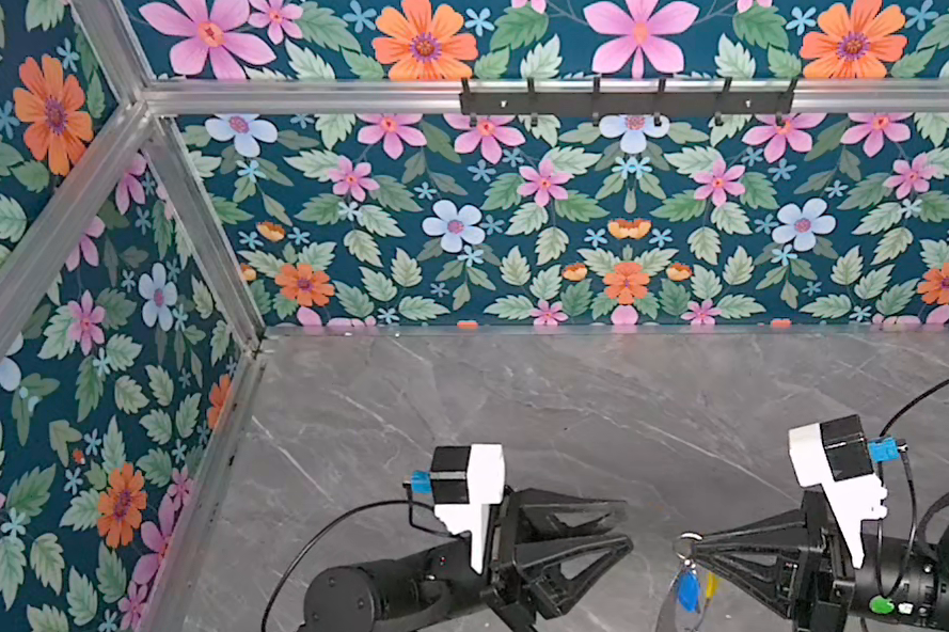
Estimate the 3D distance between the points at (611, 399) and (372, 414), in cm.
34.7
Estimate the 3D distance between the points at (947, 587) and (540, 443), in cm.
66.9
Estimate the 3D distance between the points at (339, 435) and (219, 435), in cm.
20.6
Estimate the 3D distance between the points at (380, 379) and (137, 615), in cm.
44.0
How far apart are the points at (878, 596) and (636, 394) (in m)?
0.670
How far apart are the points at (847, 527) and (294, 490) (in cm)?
78.9
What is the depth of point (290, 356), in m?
1.219
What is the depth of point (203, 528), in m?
1.038
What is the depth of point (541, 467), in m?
1.085
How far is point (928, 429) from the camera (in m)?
1.114
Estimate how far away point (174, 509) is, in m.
1.071
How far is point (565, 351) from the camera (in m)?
1.205
